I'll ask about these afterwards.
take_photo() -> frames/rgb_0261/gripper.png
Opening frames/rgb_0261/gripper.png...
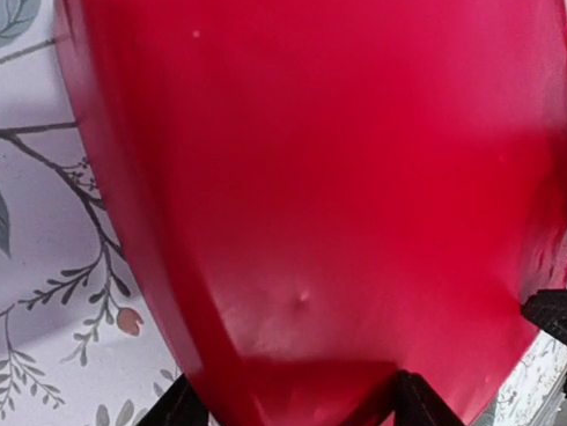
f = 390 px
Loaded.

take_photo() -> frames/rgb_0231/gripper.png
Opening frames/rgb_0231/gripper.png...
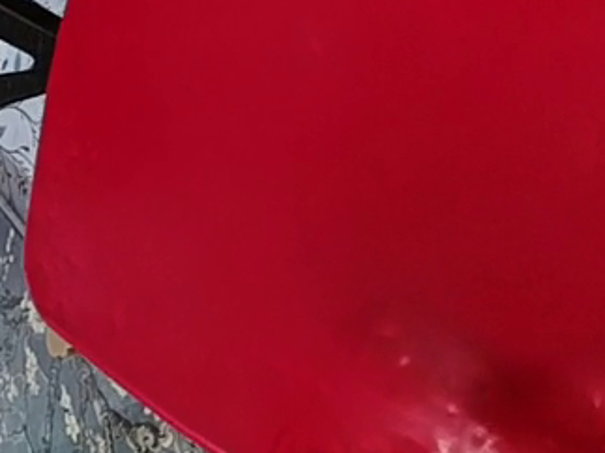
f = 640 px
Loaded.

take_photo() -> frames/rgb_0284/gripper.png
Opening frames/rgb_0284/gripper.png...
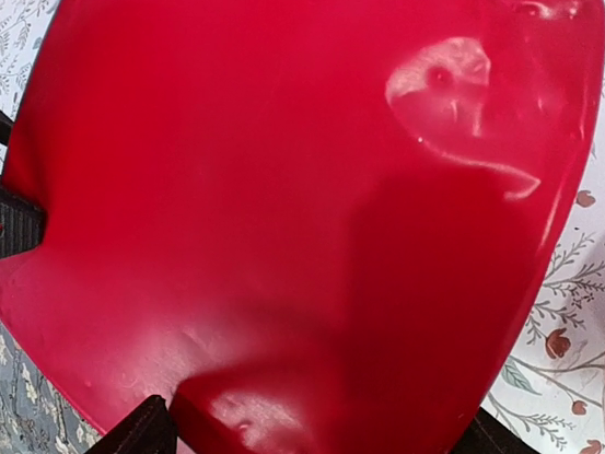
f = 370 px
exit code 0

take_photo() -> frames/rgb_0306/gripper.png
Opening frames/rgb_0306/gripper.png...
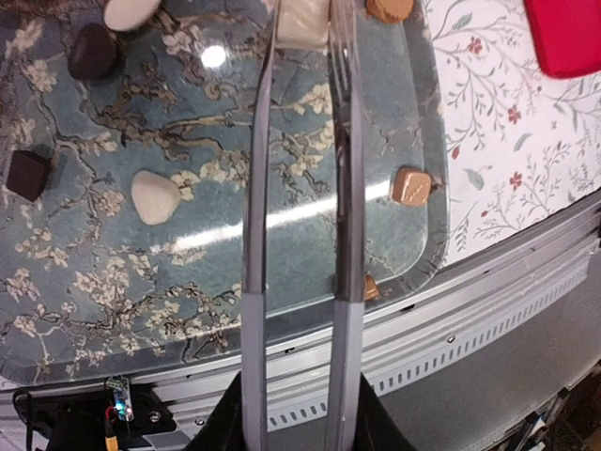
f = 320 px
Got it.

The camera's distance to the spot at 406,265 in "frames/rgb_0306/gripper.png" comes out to 10in.
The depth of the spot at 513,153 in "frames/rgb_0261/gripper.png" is 5in.
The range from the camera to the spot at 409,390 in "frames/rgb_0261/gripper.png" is 3in.
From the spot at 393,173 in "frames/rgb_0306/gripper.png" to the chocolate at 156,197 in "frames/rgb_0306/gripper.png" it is 6in.
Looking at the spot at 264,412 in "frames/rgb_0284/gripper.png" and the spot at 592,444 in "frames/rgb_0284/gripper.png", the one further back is the spot at 592,444 in "frames/rgb_0284/gripper.png".
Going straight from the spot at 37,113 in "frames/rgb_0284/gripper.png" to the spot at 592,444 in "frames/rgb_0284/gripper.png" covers 10in.
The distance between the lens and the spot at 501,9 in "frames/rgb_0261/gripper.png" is 4in.
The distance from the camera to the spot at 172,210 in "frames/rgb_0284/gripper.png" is 4in.
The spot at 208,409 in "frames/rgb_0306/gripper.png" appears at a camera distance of 11in.
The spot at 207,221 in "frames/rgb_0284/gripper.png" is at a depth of 3in.
